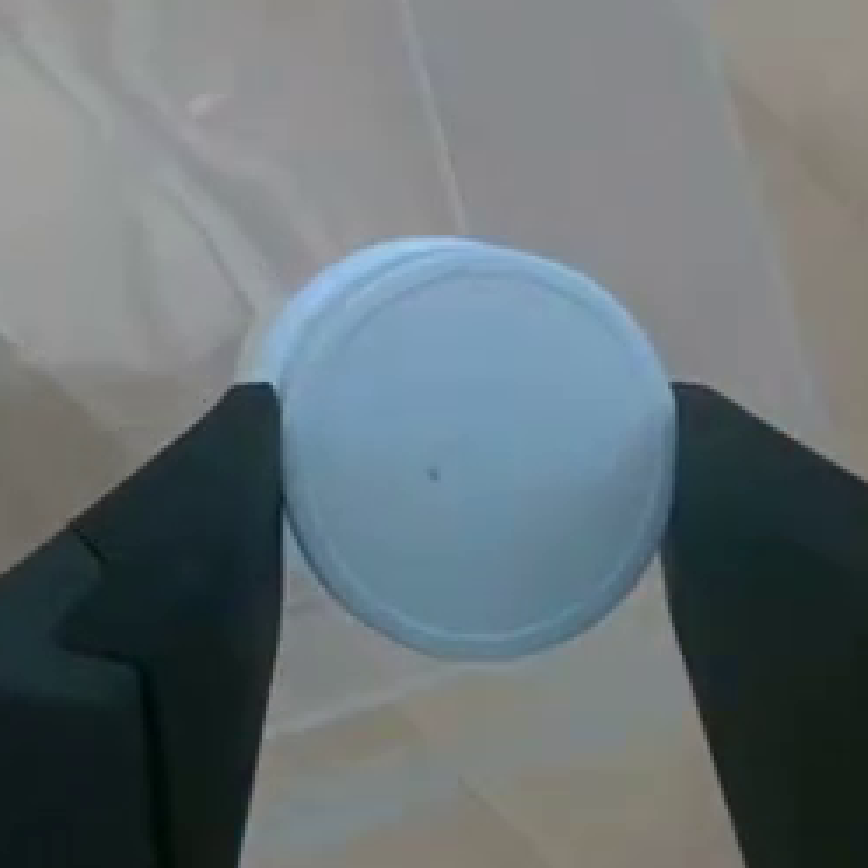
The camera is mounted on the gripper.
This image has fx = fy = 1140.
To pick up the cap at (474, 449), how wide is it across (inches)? About 1.3 inches.
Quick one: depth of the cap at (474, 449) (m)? About 0.095 meters.
